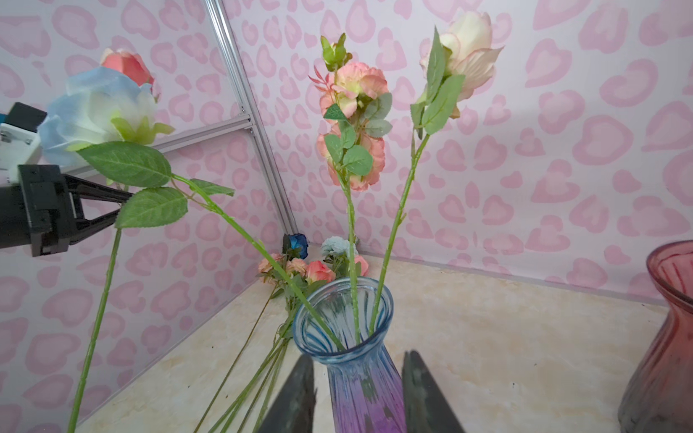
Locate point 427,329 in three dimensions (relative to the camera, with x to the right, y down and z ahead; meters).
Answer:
(0.146, 0.190, 0.507)

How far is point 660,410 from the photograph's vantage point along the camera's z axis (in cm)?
25.4

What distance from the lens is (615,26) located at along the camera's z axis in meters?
0.36

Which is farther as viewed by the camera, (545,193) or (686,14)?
(545,193)

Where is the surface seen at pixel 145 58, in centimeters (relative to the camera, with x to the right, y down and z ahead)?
(-45.6, -33.7, 64.7)

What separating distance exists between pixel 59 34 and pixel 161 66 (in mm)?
167

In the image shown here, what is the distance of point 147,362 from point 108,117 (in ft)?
2.20

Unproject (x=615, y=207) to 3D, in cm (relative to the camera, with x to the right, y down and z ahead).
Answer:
(43.3, -1.4, 43.7)

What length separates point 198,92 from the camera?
2.422 feet

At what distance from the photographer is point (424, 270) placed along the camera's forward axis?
650 millimetres

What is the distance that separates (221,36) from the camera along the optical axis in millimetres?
753

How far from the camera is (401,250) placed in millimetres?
741

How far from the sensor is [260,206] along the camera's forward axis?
35.59 inches

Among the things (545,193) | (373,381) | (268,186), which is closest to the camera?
(373,381)

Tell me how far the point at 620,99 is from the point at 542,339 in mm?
350

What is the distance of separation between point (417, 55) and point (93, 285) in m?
0.79

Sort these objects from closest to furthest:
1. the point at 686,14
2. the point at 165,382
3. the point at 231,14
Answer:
the point at 686,14, the point at 165,382, the point at 231,14

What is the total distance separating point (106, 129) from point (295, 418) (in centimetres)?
26.7

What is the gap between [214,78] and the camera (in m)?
0.77

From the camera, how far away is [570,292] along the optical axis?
490 mm

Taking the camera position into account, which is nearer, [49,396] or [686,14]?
[686,14]

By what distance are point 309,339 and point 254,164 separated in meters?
0.70
